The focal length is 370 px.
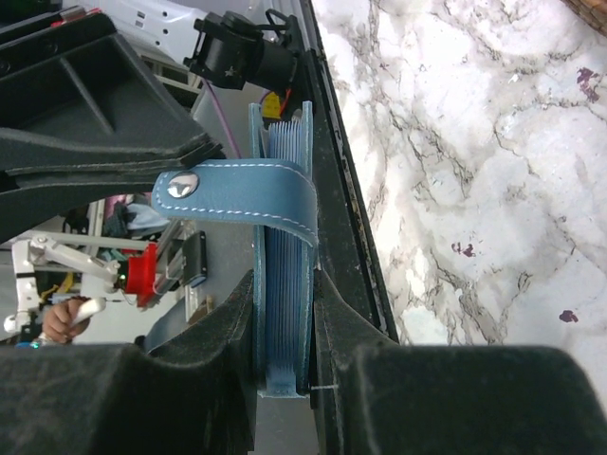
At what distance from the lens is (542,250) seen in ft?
0.792

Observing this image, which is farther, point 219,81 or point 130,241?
point 130,241

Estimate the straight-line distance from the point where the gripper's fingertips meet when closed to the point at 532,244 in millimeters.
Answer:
186

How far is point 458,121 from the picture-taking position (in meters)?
0.306

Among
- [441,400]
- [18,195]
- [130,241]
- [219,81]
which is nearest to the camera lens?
[441,400]

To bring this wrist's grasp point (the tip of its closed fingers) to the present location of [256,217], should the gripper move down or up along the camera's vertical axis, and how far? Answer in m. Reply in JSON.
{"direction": "up", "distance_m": 0.023}

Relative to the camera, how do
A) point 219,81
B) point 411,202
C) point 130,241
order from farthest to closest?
1. point 130,241
2. point 219,81
3. point 411,202

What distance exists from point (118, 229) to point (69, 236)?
0.224m

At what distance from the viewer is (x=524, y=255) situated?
0.251 meters

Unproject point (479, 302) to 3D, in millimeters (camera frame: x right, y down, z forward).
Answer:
(128, 54, 274)

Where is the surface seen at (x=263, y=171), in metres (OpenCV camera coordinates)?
(-0.013, -0.018, 0.111)

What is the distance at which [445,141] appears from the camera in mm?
316

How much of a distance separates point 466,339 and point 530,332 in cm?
4.9

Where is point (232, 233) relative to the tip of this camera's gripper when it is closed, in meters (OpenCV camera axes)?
(-0.128, -0.013, 0.530)

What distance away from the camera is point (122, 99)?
5.50 inches

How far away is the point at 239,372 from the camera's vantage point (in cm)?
9.0

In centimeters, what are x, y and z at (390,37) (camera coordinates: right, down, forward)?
(8.8, -20.3, 38.7)

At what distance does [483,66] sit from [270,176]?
26.3cm

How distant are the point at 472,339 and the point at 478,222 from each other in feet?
0.290

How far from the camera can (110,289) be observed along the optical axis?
1.046m

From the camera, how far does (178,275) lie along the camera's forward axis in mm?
920

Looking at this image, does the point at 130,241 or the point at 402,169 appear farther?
the point at 130,241

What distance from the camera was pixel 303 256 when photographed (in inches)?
4.53

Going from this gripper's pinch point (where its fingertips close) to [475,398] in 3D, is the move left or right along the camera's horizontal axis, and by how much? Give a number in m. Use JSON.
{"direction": "right", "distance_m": 0.020}

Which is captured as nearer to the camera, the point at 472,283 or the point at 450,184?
the point at 472,283

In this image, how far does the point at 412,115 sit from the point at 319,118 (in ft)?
0.520

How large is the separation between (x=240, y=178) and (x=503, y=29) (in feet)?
0.911
